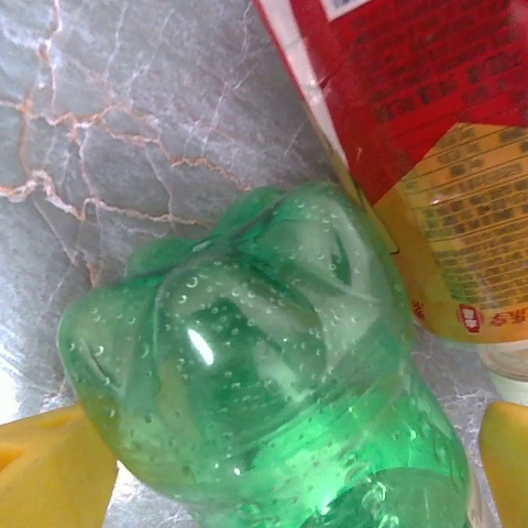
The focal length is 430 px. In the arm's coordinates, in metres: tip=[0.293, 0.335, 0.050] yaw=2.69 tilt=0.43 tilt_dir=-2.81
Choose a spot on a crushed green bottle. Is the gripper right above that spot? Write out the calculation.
Crushed green bottle: at (264, 407)
Where the gripper would land: (303, 422)
Error right in the picture ≈ -0.013 m
Error up in the picture ≈ 0.017 m
Picture right, in the arm's axes = (cos(yaw), sin(yaw)) = (cos(2.69), sin(2.69)) = (-0.900, 0.436)
Picture up, in the arm's axes = (-sin(yaw), cos(yaw)) = (-0.436, -0.900)
Move = error right * picture right + error up * picture up = -0.013 * (-0.900, 0.436) + 0.017 * (-0.436, -0.900) = (0.004, -0.021) m
New position = tip + move = (0.293, 0.335) + (0.004, -0.021) = (0.297, 0.314) m
Length of the move = sqrt(0.004^2 + (-0.021)^2) = 0.021 m
Lined up (within 0.02 m)? 0.021 >= 0.02, so no
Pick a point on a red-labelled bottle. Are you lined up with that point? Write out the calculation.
Red-labelled bottle: at (462, 143)
Where the gripper would land: (303, 422)
Error right in the picture ≈ 0.020 m
Error up in the picture ≈ 0.057 m
Picture right, in the arm's axes = (cos(yaw), sin(yaw)) = (cos(2.69), sin(2.69)) = (-0.900, 0.436)
Picture up, in the arm's axes = (-sin(yaw), cos(yaw)) = (-0.436, -0.900)
Move = error right * picture right + error up * picture up = 0.020 * (-0.900, 0.436) + 0.057 * (-0.436, -0.900) = (-0.043, -0.043) m
New position = tip + move = (0.293, 0.335) + (-0.043, -0.043) = (0.250, 0.292) m
Length of the move = sqrt((-0.043)^2 + (-0.043)^2) = 0.061 m
Lined up (within 0.02 m)? 0.061 >= 0.02, so no
